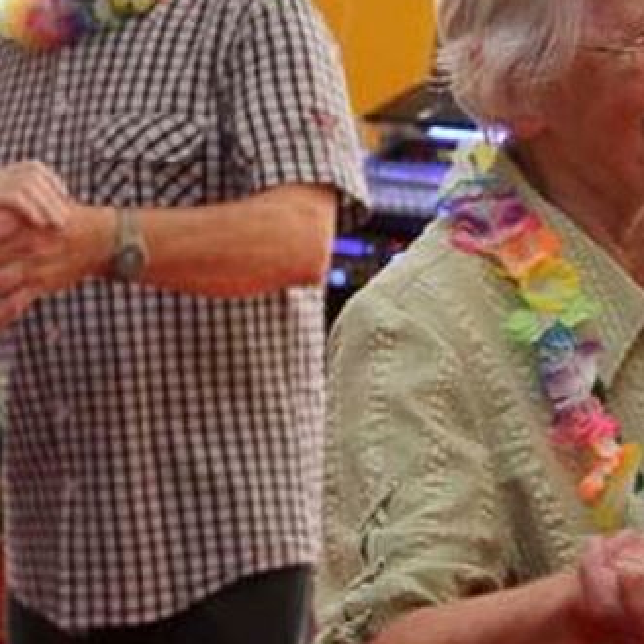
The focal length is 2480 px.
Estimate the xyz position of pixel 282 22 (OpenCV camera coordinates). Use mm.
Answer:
(-49, -375, 3097)

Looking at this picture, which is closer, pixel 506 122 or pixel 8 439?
pixel 506 122

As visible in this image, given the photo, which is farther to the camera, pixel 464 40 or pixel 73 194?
pixel 73 194

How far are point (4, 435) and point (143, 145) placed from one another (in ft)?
1.47

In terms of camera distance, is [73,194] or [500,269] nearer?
[500,269]

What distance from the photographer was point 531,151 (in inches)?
80.2

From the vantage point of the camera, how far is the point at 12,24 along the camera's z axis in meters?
3.23

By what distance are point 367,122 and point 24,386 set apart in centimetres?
203

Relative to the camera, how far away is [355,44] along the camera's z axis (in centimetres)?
559

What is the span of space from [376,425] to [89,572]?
134 cm

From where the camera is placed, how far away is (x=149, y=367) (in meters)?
3.09

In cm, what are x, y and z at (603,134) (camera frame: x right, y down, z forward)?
(23, -15, 198)

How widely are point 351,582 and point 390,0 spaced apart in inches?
151

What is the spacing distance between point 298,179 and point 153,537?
0.48 m

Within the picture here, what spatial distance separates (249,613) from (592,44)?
1330 mm

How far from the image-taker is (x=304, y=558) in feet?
10.4

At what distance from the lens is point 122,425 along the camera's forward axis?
3.11 meters

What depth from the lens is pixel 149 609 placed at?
3.10 meters

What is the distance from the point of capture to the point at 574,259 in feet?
6.47

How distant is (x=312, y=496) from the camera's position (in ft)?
10.6

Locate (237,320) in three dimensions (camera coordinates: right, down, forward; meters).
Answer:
(-0.10, 0.00, 3.10)
